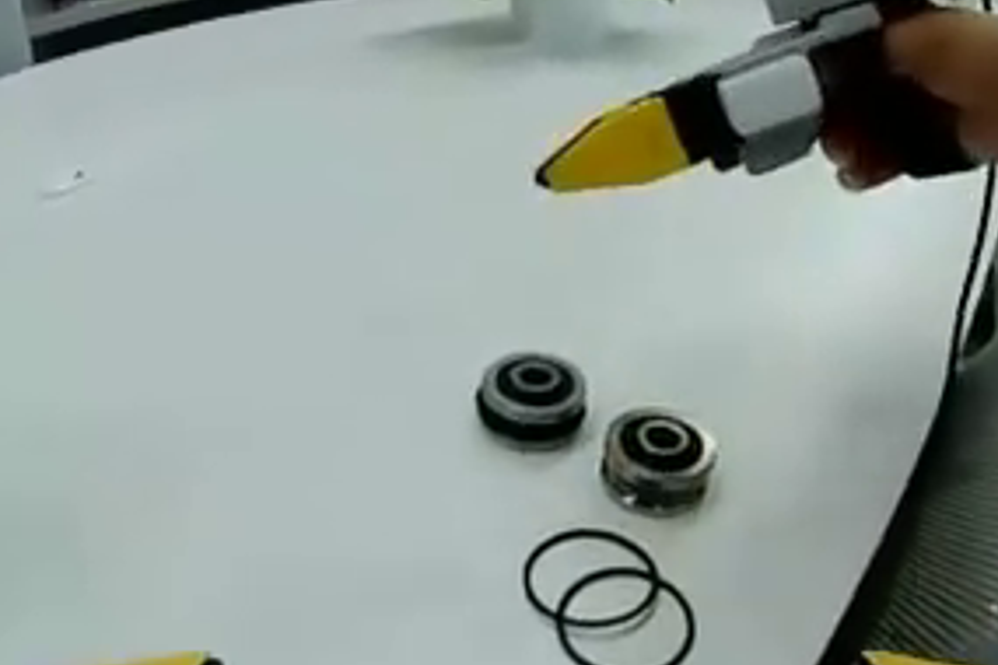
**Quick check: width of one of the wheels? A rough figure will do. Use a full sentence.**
Measured across, one of the wheels comes to 0.04 meters.

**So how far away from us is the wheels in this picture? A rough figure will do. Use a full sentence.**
The distance from the camera to the wheels is 0.29 meters.

